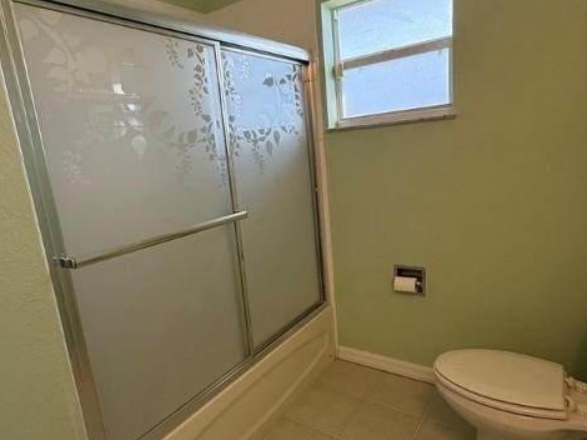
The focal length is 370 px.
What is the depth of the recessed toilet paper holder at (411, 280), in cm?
190.3
